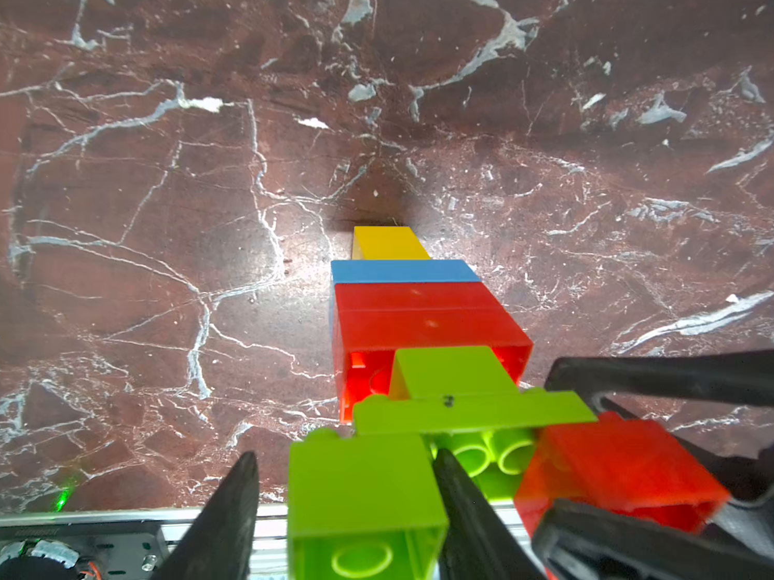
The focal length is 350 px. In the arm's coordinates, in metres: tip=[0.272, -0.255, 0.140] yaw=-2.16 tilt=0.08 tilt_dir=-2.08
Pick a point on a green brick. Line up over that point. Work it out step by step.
Green brick: at (364, 491)
Where the gripper would land: (344, 465)
Gap right in the picture ≈ 0.003 m
Gap up in the picture ≈ 0.013 m (measured in the arm's xy plane; from this camera angle, the point appears below the landing spot)
Picture right, in the arm's axes = (cos(yaw), sin(yaw)) = (cos(-2.16), sin(-2.16)) = (-0.556, -0.831)
Picture up, in the arm's axes = (-sin(yaw), cos(yaw)) = (0.831, -0.556)
Move = gap right * picture right + gap up * picture up = 0.003 * (-0.556, -0.831) + 0.013 * (0.831, -0.556) = (0.009, -0.010) m
New position = tip + move = (0.272, -0.255) + (0.009, -0.010) = (0.281, -0.265) m
Distance to move = sqrt(0.009^2 + (-0.010)^2) = 0.013 m
Already lined up (within 0.02 m)? 0.013 < 0.02, so yes
